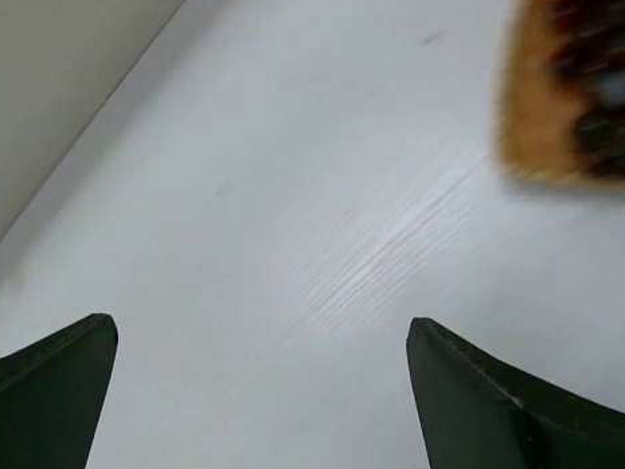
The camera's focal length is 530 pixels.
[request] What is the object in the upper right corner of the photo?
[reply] It is a tan, basket-like tray holding several dark items.
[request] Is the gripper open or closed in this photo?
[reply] The gripper is open, with its two fingers held well apart.
[request] Tell me the distance from the viewpoint to the point at (538, 423).
[reply] 7.6 cm
[request] Find the depth of the basket at (526, 88).
[reply] 36.4 cm
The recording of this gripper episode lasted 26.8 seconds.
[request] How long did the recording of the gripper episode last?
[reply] 26.8 seconds.
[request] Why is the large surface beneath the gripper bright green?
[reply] It is not green; it is white.
